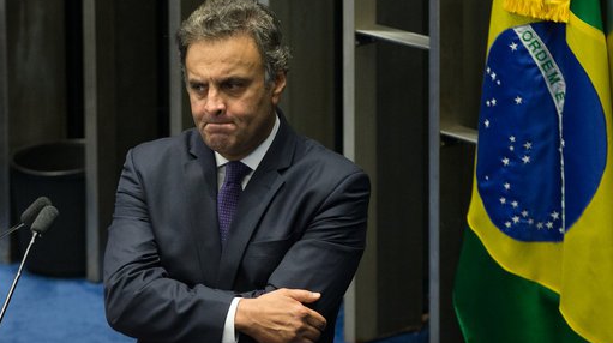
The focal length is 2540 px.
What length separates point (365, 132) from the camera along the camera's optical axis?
928 cm

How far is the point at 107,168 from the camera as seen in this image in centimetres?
1134

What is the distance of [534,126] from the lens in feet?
23.2

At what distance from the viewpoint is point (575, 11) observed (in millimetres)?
6734

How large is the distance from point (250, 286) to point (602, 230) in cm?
132

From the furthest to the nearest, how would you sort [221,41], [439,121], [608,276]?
[439,121]
[608,276]
[221,41]

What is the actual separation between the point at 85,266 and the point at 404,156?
232 centimetres

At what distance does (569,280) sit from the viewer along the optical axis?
6836 millimetres

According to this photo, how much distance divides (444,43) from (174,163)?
2.18 metres

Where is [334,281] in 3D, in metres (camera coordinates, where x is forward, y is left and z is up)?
(5.63, -0.06, -0.24)

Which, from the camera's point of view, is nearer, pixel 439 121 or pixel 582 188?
pixel 582 188

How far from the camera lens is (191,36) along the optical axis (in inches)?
217

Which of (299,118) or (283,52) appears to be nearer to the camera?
(283,52)

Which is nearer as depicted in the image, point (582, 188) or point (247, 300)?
point (247, 300)

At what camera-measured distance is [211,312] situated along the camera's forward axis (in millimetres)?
5454

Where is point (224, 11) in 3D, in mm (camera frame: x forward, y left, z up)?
(5531, 178, 349)

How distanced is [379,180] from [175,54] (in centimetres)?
121

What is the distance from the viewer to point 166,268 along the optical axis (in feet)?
19.0

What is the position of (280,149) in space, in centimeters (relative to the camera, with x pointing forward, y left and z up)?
(577, 6, 5)

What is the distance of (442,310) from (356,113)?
126cm

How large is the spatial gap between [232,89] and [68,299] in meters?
5.52

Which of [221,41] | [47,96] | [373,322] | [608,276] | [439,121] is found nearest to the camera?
[221,41]

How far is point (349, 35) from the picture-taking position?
29.6 feet
